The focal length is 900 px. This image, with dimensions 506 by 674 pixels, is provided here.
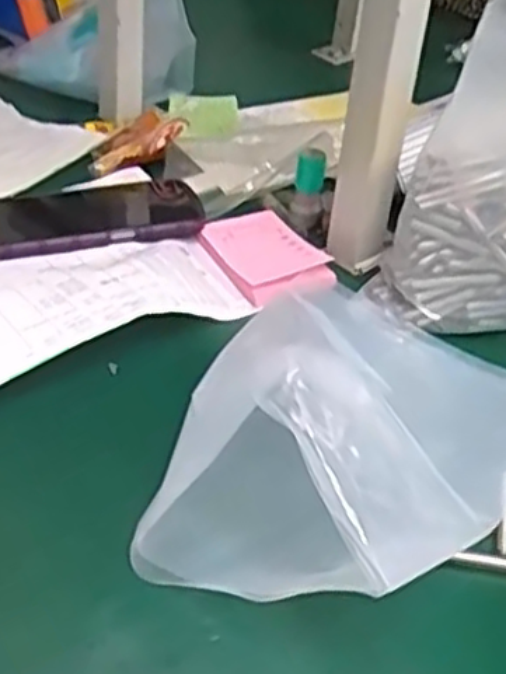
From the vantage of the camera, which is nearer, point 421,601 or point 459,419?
point 421,601

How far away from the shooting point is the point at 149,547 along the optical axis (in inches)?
17.73

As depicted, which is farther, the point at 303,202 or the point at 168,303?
the point at 303,202

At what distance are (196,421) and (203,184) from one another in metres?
0.36

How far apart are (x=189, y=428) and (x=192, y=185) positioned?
0.35 meters

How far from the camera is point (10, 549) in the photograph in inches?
17.64

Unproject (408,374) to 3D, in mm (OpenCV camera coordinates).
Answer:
(98, 24, 581)

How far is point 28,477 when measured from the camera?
479mm

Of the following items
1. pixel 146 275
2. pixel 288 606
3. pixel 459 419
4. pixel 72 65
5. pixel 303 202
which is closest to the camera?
pixel 288 606

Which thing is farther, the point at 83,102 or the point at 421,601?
the point at 83,102

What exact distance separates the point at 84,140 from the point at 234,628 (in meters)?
0.50

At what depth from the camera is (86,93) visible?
0.84 metres

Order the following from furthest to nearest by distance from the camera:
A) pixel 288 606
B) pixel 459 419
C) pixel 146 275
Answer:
pixel 146 275 → pixel 459 419 → pixel 288 606

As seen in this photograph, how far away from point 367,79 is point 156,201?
0.26m

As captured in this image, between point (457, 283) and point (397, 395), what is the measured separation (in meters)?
0.09

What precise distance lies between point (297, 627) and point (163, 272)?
0.29 metres

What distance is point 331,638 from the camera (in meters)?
0.41

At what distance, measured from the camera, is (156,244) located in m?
0.67

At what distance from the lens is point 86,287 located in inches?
23.32

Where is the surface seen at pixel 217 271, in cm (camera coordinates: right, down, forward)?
(-2.6, -4.8, 65.5)

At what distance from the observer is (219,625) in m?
0.42

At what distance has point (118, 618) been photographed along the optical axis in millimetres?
423

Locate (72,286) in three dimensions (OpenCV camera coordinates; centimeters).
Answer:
(-12.3, -3.4, 60.0)
